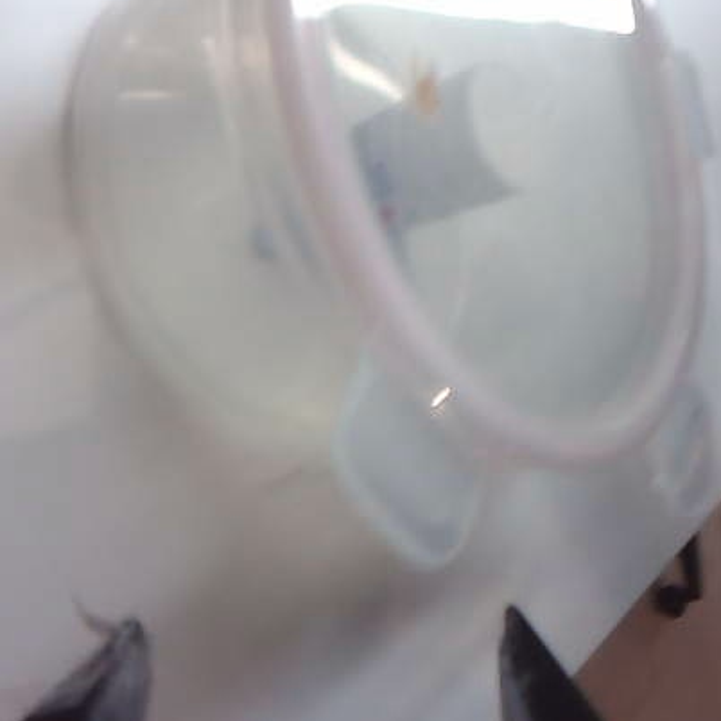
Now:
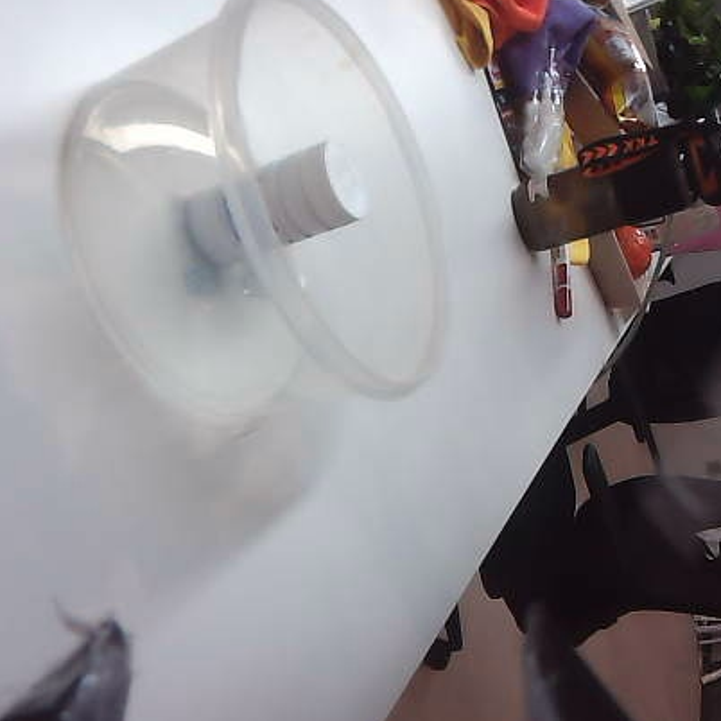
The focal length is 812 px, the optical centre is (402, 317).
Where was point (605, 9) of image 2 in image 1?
out of view
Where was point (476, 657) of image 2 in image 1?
[718, 612]
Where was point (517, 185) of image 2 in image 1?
out of view
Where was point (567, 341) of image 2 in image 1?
out of view
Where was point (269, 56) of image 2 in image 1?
out of view
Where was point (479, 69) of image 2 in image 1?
out of view
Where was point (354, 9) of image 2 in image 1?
out of view
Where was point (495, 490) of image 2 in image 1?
out of view
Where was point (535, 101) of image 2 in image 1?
out of view
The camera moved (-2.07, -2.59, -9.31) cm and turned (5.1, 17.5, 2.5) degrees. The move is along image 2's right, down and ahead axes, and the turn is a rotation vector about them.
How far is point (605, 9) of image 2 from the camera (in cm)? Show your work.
In image 1: out of view, so can't triangulate
Depth ~ 99.7 cm
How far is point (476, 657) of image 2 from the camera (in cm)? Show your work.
In image 1: (718, 612)
Lens distortion: small
Without the rotation = (718, 612) rotated by (-5.1, -17.5, -2.5) degrees = (475, 664)
Parallax in y = 664 - 657 = 7 px, too small to triangulate
Depth ~ 199.0 cm
